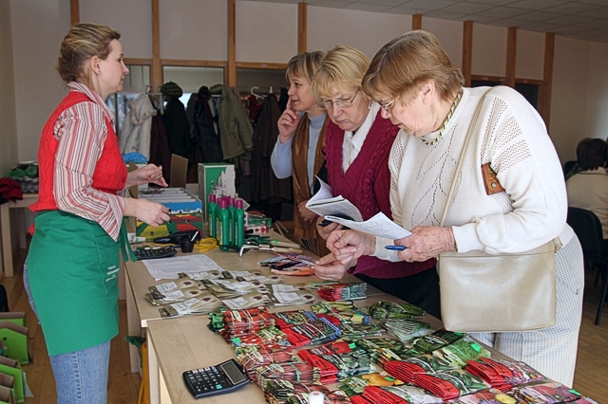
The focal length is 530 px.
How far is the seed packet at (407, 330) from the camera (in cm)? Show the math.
Endpoints: (382, 325), (433, 330)
Actual span ~ 14.0 cm
Apparent span = sqrt((433 - 382)**2 + (330 - 325)**2) = 51 px
Depth = focal length * actual span / apparent span = 530 * 14.0 / 51 = 145.5 cm
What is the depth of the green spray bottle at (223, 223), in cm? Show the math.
Endpoints: (223, 197), (223, 250)
Actual span ~ 26.2 cm
Apparent span = 250 - 197 = 53 px
Depth = focal length * actual span / apparent span = 530 * 26.2 / 53 = 262.0 cm
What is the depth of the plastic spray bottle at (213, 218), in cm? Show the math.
Endpoints: (212, 193), (212, 237)
Actual span ~ 23.4 cm
Apparent span = 237 - 193 = 44 px
Depth = focal length * actual span / apparent span = 530 * 23.4 / 44 = 281.9 cm
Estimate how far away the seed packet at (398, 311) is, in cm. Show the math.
Endpoints: (365, 311), (422, 310)
Actual span ~ 16.9 cm
Apparent span = sqrt((422 - 365)**2 + (311 - 310)**2) = 57 px
Depth = focal length * actual span / apparent span = 530 * 16.9 / 57 = 157.1 cm
